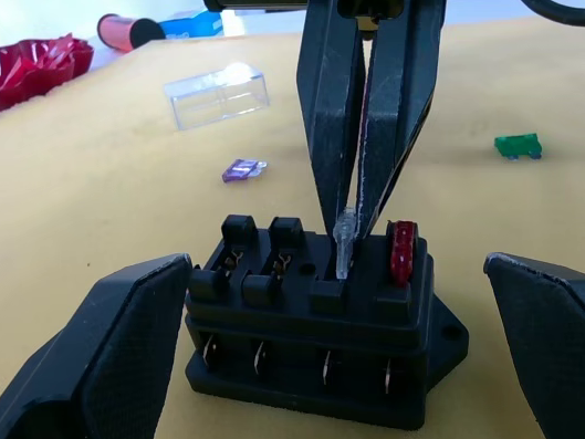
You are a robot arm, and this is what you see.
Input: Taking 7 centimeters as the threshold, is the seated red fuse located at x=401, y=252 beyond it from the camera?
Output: Yes
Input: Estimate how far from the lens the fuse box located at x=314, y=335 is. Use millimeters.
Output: The camera is 109 millimeters from the fuse box located at x=314, y=335.
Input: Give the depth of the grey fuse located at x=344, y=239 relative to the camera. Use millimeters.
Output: It's roughly 115 millimeters from the lens.
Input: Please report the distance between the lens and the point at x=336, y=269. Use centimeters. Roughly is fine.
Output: It's roughly 12 centimeters from the lens.
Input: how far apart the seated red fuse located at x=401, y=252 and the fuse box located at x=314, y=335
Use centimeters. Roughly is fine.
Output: Best guess: 3 centimeters.
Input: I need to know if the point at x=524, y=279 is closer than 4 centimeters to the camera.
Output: No
